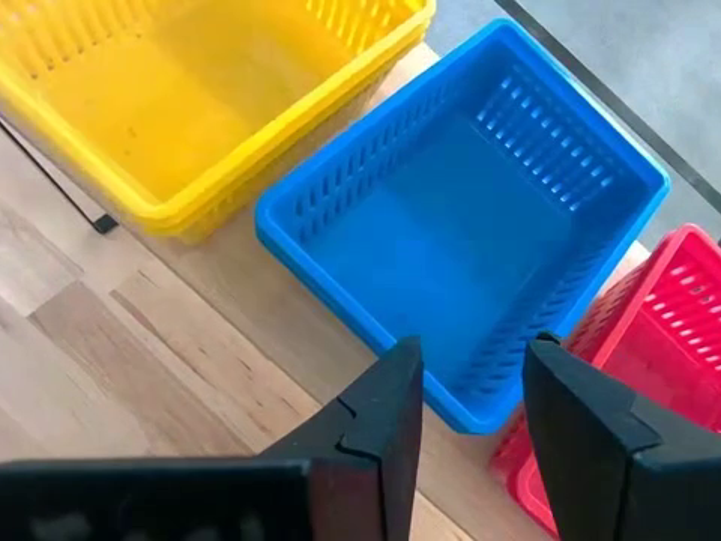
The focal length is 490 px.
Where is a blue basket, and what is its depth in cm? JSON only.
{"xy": [449, 241], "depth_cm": 25.2}
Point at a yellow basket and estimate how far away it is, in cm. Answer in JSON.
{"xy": [167, 92], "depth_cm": 24.1}
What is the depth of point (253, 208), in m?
0.236
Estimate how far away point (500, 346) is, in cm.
21.9
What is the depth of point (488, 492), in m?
0.236
